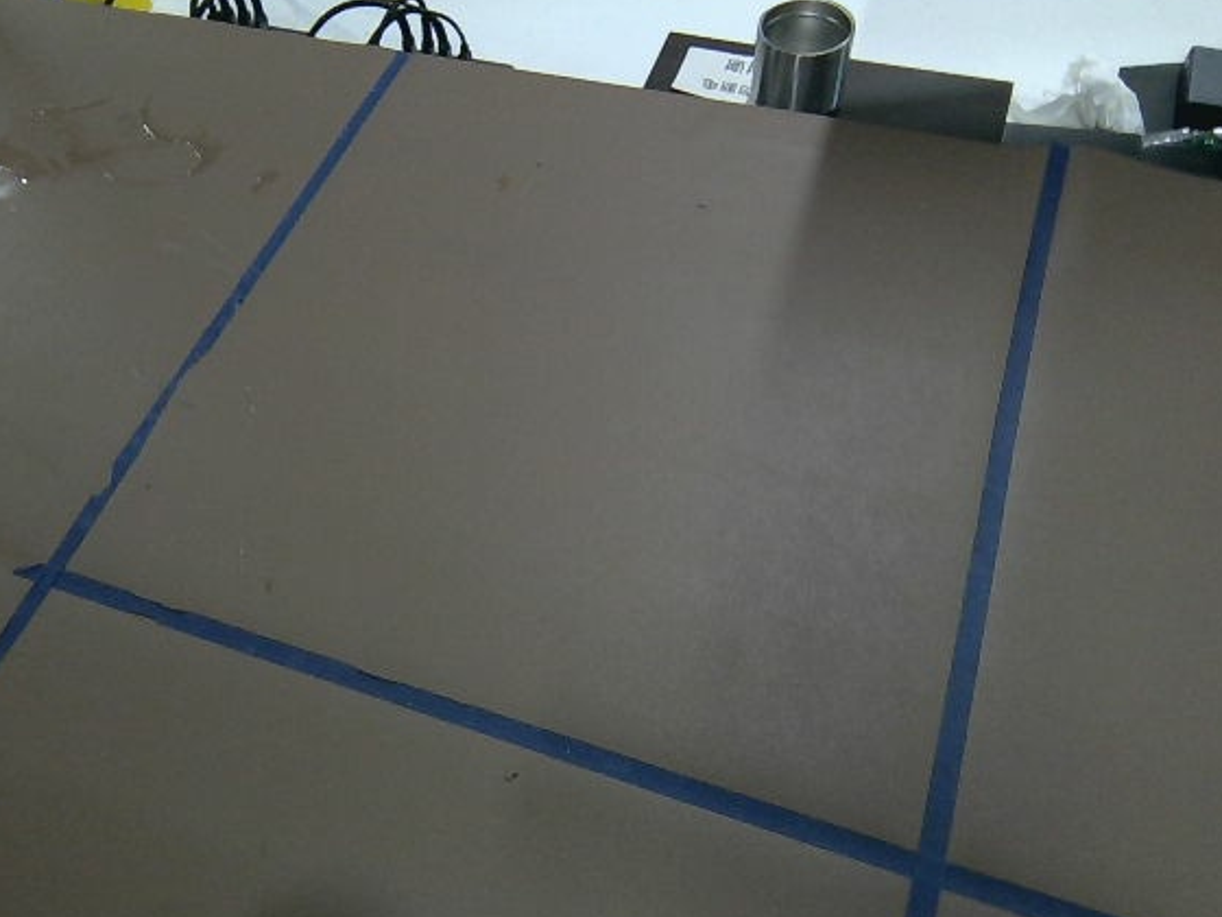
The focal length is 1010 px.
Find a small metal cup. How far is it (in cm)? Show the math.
Location: (806, 33)
Edge pixels: (755, 47), (848, 60)
Size in pixels = √((848 - 755)² + (60 - 47)²) = 94 px
Real size ≈ 5.5 cm
Distance from the camera = focal length × real size / size in pixels = 1010 × 5.5 / 94 = 59.1 cm
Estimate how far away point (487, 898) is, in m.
0.380
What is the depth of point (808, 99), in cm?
60.7
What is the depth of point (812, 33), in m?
0.601
